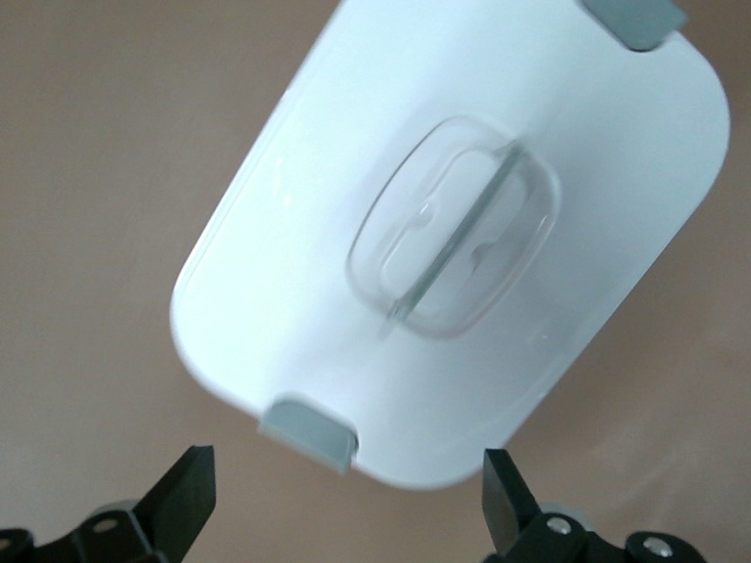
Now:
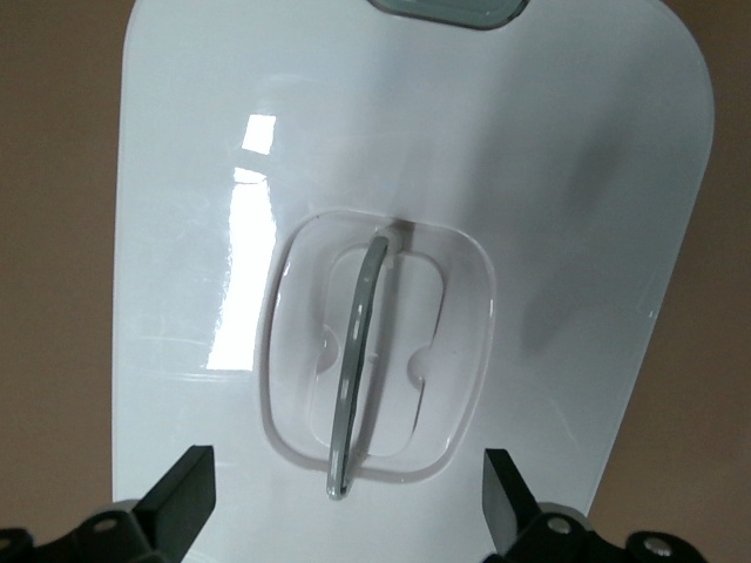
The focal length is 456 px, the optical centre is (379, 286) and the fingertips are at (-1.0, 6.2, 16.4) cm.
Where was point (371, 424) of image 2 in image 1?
[430, 284]
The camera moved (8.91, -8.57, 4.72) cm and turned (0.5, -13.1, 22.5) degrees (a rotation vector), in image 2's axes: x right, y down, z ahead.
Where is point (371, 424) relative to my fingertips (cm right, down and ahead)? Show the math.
In image 1: (430, 284)
Lens distortion: small
With the camera's turn undone = (430, 284) rotated by (-0.5, 13.1, -22.5) degrees = (533, 247)
Disparity in y = 247 - 424 = -177 px
Pixels from centre = 247 - 286 = -39 px
Depth = (focal length * move down - pixels from centre * move ahead) / disparity = (456 * (-8.57) - (-39) * 4.72) / (-177) = (-3907.92 - (-184.08)) / (-177) = -3723.84 / (-177) = 21.0 cm
Right of the camera = (x - centre x) * depth / focal length = (371 - 379) * 21.0 / 456 = -0.4 cm
Down from the camera = (y - centre y) * depth / focal length = (424 - 286) * 21.0 / 456 = 6.4 cm
From the fingertips = (right, down, depth) - fingertips = (-0.4, 6.4, 21.0) - (-1.0, 6.2, 16.4) = (0.6, 0.2, 4.6) cm
Between the fingers? no
